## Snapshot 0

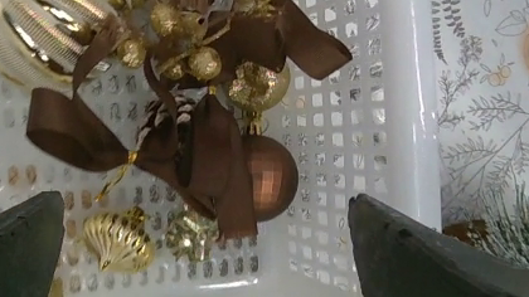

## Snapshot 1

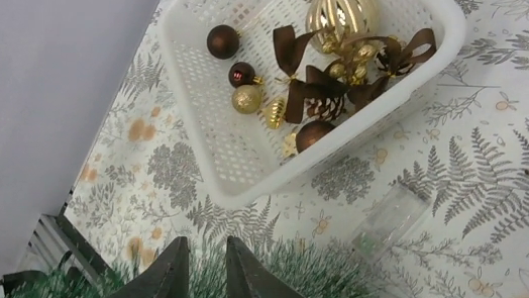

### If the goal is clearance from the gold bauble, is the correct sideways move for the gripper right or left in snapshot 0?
right

